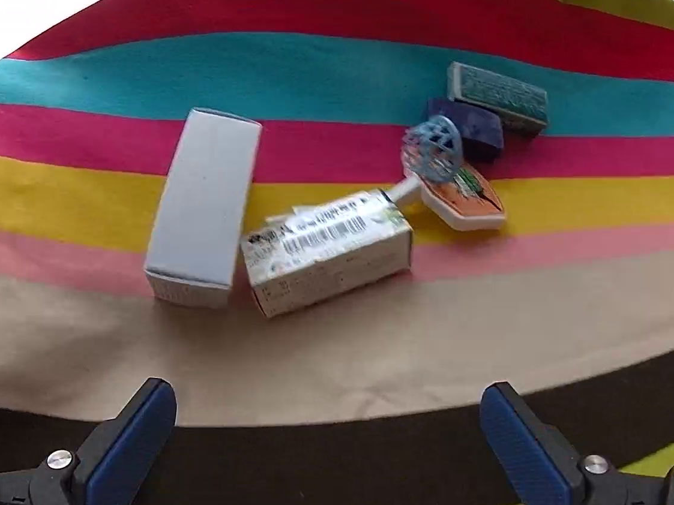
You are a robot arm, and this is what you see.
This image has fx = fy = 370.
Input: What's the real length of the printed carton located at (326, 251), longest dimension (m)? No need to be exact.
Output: Best guess, 0.07 m.
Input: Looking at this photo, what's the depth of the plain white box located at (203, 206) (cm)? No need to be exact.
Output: About 15 cm.
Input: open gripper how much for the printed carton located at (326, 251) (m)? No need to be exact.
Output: I'd say 0.04 m.
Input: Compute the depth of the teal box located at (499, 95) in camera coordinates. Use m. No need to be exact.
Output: 0.20 m from the camera.
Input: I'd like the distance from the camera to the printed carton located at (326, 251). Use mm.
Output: 154 mm, roughly.
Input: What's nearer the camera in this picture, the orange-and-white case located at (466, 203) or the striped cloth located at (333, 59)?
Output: It looks like the orange-and-white case is nearer.
